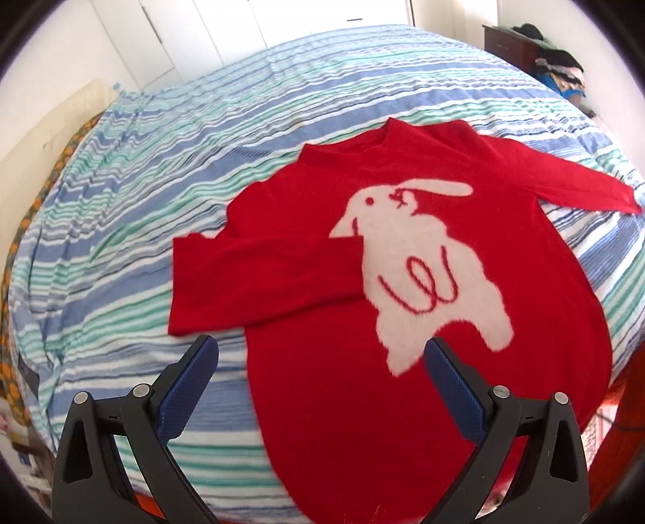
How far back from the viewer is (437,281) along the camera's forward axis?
20.0cm

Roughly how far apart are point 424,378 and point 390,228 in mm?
147

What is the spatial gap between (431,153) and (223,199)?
306mm

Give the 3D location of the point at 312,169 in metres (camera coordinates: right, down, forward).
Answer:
(-0.010, -0.131, 0.319)

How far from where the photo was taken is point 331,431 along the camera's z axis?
0.524 ft

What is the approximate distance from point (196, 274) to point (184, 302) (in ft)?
0.115

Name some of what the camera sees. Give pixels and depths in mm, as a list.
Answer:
- chest (403, 250): 225 mm

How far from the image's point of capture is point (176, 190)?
0.403 metres

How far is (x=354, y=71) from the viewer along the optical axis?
49.1 centimetres

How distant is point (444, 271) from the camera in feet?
0.666

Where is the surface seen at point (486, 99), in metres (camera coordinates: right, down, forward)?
(0.338, -0.338, 0.334)

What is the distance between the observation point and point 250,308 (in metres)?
0.231

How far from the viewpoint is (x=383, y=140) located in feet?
1.040

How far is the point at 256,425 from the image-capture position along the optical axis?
175mm

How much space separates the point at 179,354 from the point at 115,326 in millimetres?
171

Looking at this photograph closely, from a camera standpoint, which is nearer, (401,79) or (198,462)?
(198,462)

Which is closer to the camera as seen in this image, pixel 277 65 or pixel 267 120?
pixel 267 120

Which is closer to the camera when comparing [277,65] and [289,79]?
[289,79]
